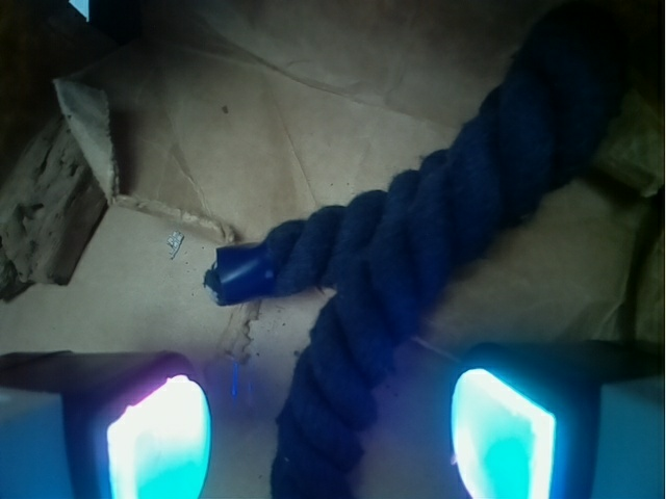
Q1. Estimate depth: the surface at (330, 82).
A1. 8.7cm

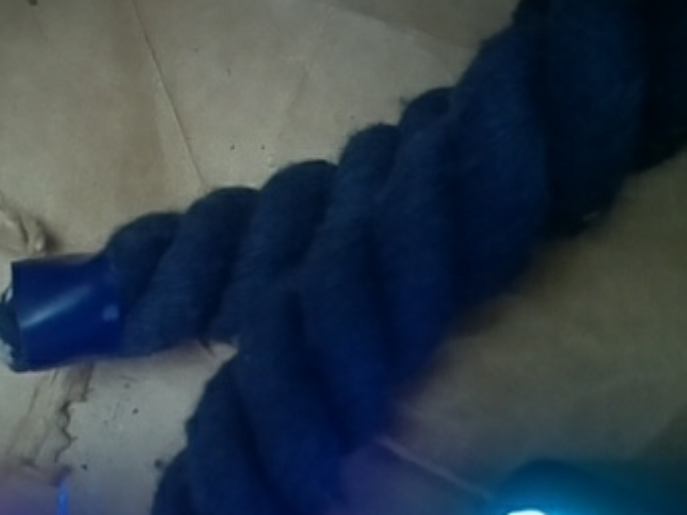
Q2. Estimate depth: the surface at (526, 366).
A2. 8.6cm

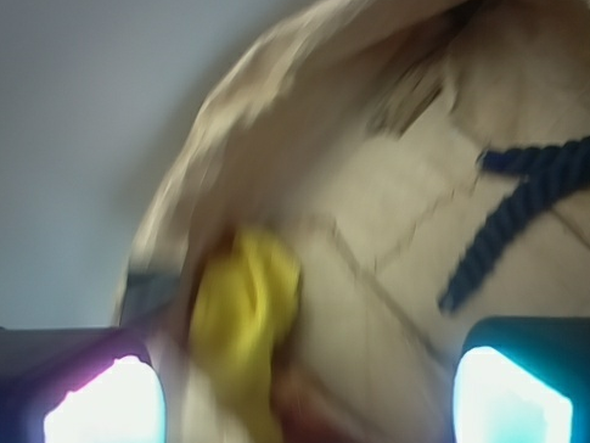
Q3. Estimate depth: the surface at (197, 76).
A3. 26.0cm

